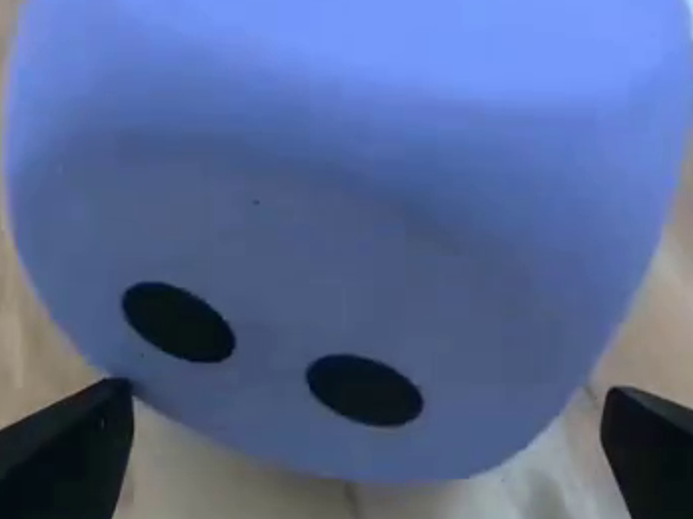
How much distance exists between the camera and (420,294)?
7.1cm

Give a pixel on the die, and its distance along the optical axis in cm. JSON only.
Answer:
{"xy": [350, 196], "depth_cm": 6.4}

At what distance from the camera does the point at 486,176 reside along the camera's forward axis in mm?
62

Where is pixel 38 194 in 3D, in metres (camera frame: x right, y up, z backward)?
(-0.036, 0.008, -0.074)

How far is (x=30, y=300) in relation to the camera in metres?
0.15

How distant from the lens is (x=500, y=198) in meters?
0.06

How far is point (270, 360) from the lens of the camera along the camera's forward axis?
0.09 meters

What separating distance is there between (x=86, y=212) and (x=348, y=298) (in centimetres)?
3.2

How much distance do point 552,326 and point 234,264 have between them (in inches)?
1.41

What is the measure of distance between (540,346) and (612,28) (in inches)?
1.33

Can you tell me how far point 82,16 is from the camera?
0.07m

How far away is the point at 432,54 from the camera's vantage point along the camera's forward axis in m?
0.06

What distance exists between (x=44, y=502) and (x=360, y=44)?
6.4 cm

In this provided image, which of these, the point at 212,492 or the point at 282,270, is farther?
the point at 212,492

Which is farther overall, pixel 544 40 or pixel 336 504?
pixel 336 504

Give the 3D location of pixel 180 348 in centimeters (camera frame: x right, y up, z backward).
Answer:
(-2.3, -1.3, -9.0)

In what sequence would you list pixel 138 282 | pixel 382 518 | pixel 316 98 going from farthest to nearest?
1. pixel 382 518
2. pixel 138 282
3. pixel 316 98

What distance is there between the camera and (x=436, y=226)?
64mm
